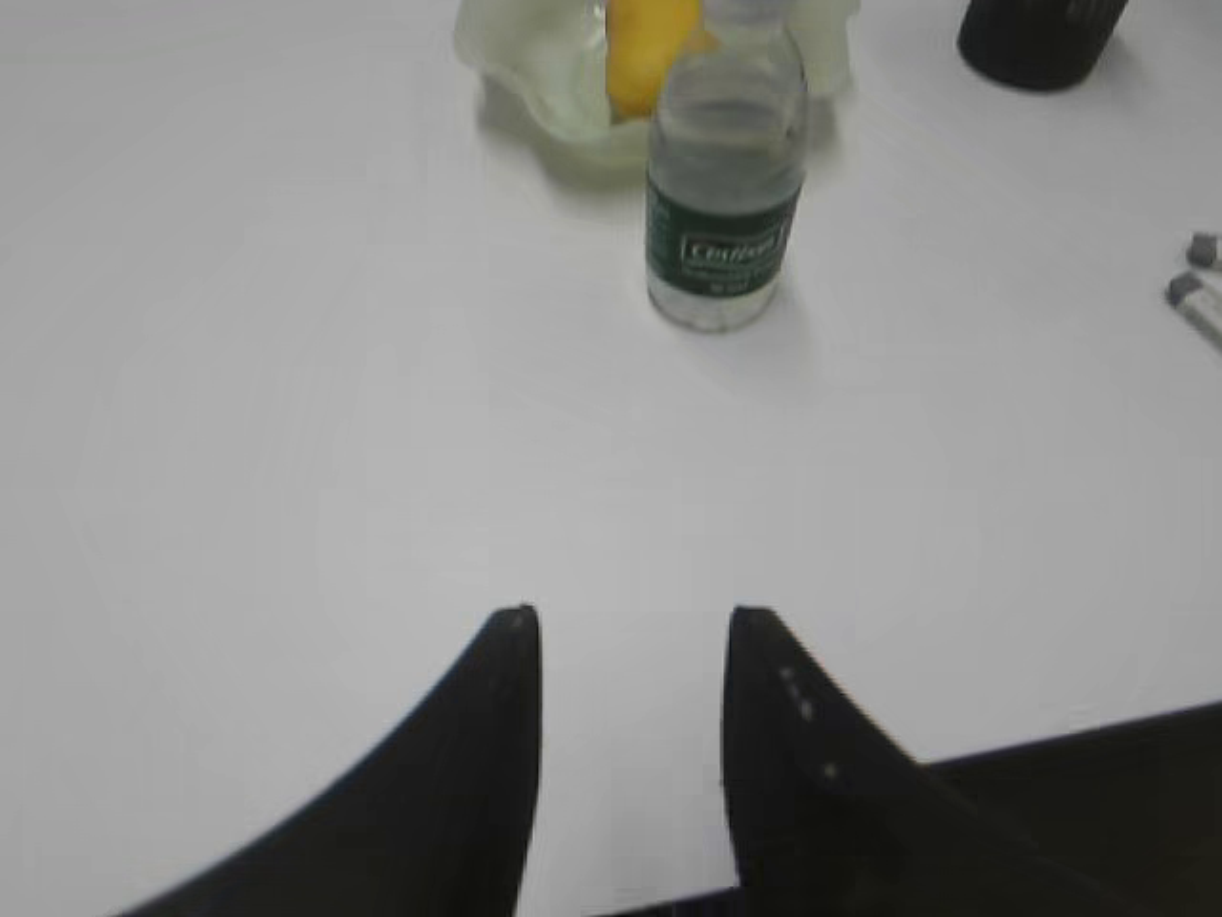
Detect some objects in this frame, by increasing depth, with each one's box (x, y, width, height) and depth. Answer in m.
1. clear plastic water bottle: [647, 0, 161, 332]; 0.346 m
2. white marker: [1167, 273, 55, 79]; 0.434 m
3. white marker: [1188, 233, 34, 36]; 0.450 m
4. yellow object: [605, 0, 96, 118]; 0.475 m
5. pale green bowl: [454, 0, 405, 164]; 0.537 m

